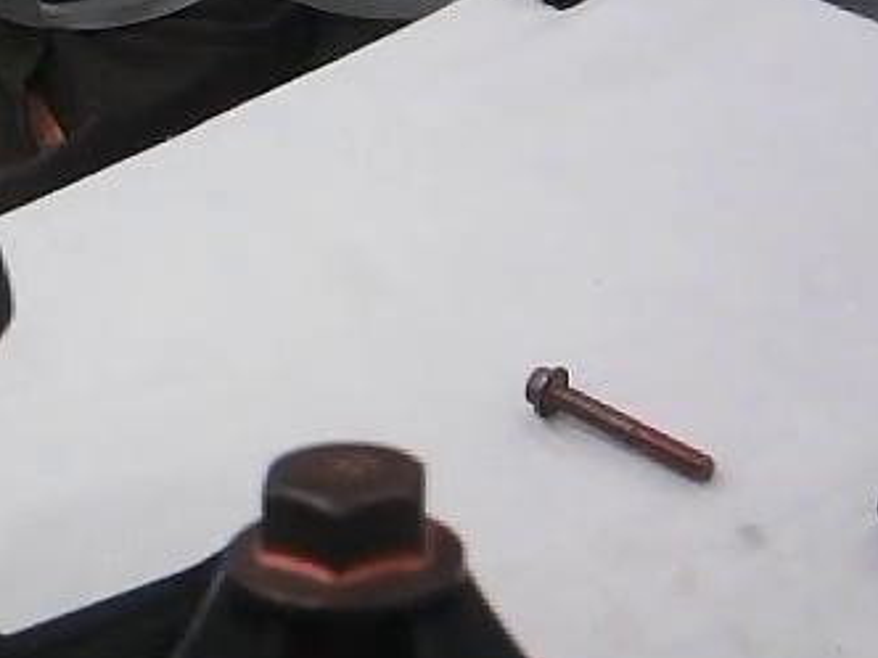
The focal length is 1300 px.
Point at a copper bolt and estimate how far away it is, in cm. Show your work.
Location: (554, 397)
Opposite edges: (529, 378), (702, 482)
Size in pixels = √((702 - 529)² + (482 - 378)²) = 202 px
True size ≈ 7.3 cm
Depth = focal length · true size / size in pixels = 1300 · 7.3 / 202 = 47.0 cm
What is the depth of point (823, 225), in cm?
53.7
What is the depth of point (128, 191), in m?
0.69
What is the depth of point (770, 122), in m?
0.60
